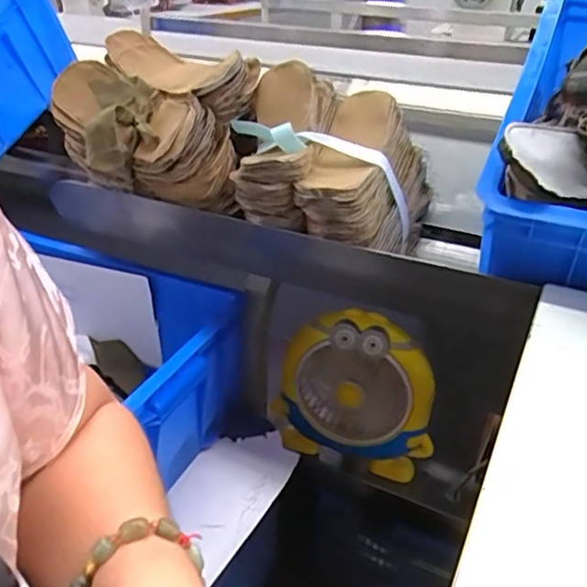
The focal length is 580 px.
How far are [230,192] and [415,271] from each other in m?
0.226

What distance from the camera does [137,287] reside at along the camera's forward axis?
0.838m

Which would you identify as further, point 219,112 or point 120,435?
point 219,112

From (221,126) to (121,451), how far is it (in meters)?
0.396

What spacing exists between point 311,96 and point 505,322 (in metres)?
0.318

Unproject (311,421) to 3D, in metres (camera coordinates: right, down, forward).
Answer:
(0.028, 0.205, 0.930)

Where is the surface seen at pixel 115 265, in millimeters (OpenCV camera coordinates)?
(-259, -40, 846)

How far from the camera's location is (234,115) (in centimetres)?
67.9

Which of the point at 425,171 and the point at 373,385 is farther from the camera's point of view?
the point at 373,385

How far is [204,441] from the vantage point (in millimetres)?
790

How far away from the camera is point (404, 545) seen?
0.939m

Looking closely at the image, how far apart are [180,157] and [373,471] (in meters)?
0.588

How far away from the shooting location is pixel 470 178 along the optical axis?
0.820 m

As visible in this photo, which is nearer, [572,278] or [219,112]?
[572,278]

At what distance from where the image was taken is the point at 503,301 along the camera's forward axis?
1.838 ft

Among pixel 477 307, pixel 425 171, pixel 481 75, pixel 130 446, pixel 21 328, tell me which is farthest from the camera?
pixel 481 75

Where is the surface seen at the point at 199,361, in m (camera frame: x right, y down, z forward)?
(-0.114, 0.083, 0.708)

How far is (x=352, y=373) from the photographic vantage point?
0.900 m

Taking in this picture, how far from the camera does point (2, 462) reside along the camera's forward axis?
227 mm

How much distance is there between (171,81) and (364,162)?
0.825 feet

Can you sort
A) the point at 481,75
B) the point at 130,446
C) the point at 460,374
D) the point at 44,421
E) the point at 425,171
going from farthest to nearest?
the point at 460,374, the point at 481,75, the point at 425,171, the point at 130,446, the point at 44,421

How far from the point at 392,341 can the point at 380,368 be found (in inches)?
1.90

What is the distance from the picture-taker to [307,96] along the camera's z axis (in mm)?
648
